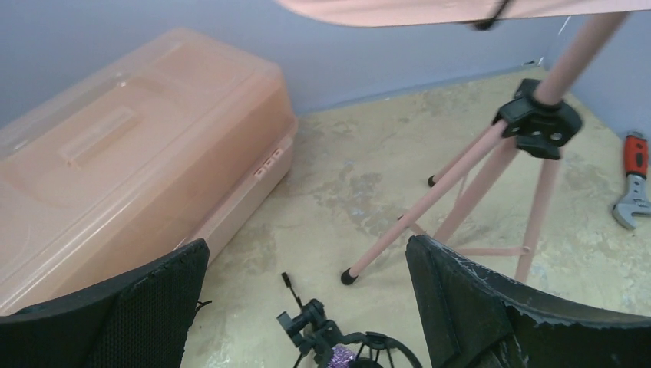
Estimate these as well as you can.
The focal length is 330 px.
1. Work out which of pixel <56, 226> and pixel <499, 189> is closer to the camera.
pixel <56, 226>
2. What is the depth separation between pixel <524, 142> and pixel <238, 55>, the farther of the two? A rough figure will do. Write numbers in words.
one hundred seventy-eight millimetres
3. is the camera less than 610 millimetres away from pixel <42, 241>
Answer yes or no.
yes
